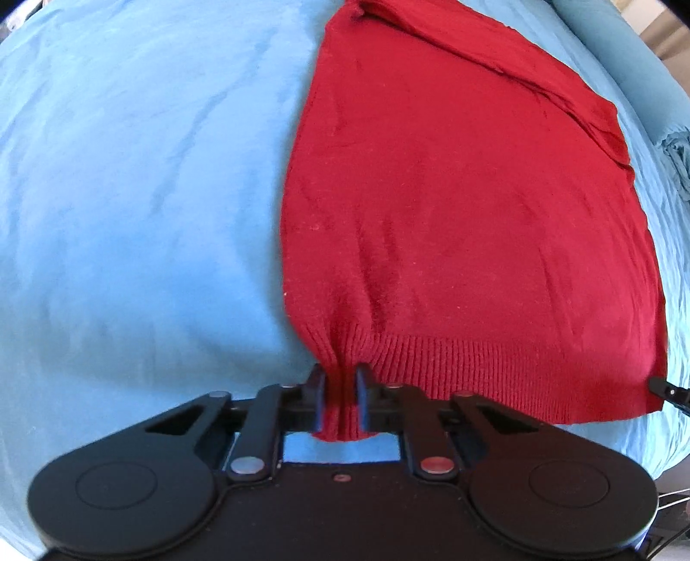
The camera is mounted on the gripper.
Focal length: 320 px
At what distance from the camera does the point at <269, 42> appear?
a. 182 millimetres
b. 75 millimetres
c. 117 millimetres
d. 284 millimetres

a

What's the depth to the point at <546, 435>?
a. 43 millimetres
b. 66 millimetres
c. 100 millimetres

b

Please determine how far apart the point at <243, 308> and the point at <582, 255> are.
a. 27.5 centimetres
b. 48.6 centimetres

a

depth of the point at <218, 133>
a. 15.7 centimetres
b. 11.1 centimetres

a

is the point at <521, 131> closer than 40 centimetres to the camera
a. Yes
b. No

a

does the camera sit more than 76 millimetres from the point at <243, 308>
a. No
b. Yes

b

